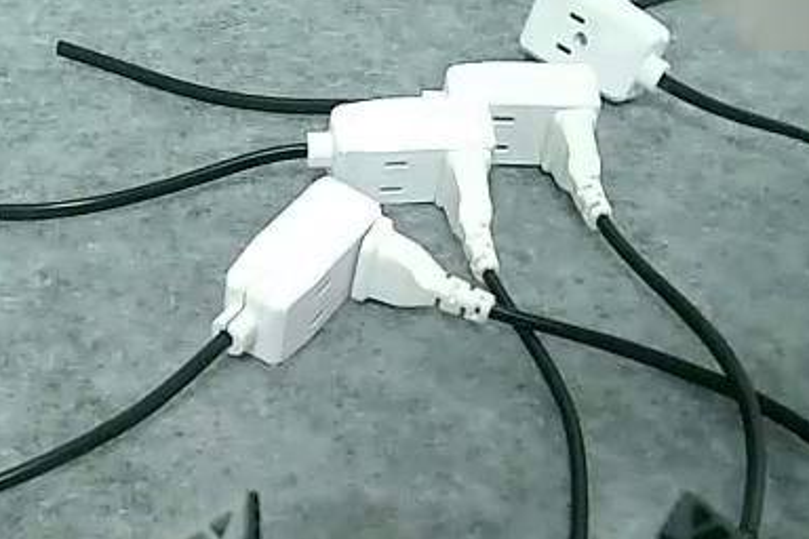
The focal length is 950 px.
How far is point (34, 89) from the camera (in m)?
0.332
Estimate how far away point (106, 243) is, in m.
0.283
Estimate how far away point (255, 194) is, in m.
0.304
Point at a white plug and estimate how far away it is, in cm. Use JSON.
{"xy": [582, 22], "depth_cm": 35.0}
